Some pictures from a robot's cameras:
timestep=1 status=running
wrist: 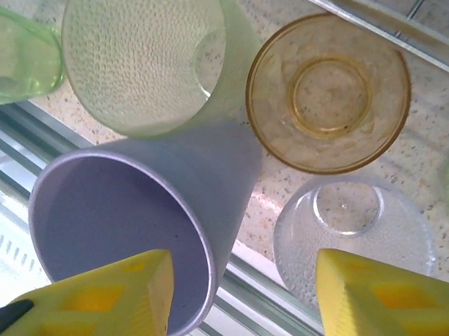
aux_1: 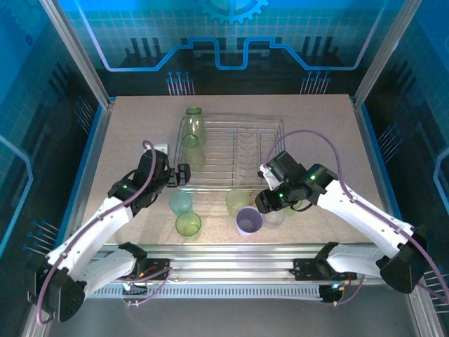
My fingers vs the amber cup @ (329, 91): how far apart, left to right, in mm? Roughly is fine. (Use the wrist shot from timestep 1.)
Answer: Probably 59 mm right.
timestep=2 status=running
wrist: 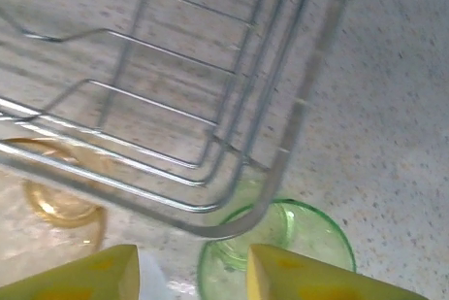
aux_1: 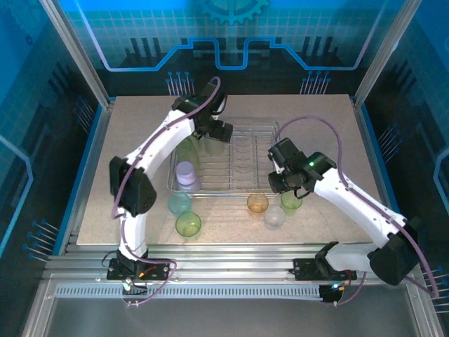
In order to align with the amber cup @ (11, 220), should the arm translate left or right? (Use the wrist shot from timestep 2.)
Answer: For the amber cup @ (11, 220), it's left.
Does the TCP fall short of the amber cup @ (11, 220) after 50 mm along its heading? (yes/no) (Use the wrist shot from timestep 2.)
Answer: Yes
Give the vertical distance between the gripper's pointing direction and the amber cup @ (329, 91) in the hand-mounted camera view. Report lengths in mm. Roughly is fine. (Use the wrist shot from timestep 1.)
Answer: Go 7 mm up.
